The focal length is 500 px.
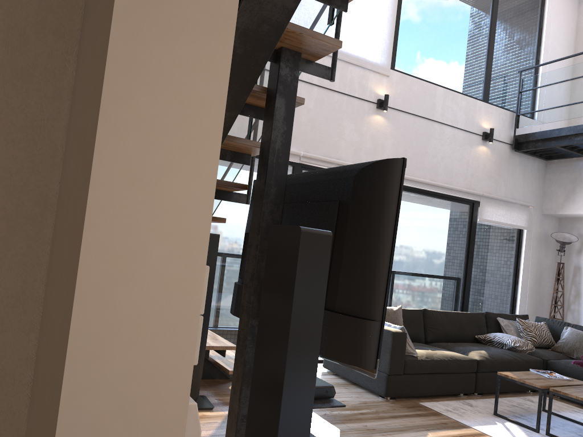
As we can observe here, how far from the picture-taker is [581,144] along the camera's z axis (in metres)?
6.11

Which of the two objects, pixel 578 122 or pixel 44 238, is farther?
pixel 578 122

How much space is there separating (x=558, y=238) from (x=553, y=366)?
2.41 meters

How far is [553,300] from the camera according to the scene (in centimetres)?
712

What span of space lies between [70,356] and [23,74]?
54 centimetres

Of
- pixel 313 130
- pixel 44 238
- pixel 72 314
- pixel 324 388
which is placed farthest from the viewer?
pixel 313 130

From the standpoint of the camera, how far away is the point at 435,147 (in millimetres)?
6026

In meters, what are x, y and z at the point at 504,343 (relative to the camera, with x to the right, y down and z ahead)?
(2.23, 1.23, 5.29)

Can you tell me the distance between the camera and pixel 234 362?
2154mm

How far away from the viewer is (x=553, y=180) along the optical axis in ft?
22.7

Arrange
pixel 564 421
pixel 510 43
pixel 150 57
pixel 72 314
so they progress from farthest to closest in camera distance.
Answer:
1. pixel 510 43
2. pixel 564 421
3. pixel 150 57
4. pixel 72 314

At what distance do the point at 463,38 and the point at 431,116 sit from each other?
47.7 inches

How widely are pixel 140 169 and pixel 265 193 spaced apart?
1602 millimetres

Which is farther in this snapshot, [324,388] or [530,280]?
[530,280]

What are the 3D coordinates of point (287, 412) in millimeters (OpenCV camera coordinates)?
(-9, 377, 1022)

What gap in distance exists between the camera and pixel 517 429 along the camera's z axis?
3812 mm

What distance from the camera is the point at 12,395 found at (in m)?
0.81

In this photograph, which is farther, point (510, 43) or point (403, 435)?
point (510, 43)

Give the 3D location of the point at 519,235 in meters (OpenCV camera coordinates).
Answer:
(3.11, 0.12, 6.89)

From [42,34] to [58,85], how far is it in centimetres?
8

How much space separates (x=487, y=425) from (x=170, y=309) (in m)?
3.92

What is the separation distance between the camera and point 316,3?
8.05ft

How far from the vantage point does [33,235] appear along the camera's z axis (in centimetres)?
82
